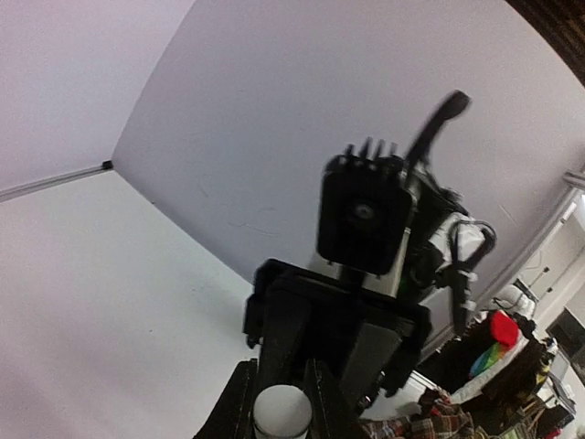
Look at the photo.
The gap between the jaw tips and the white cylindrical cap is about 28 mm.
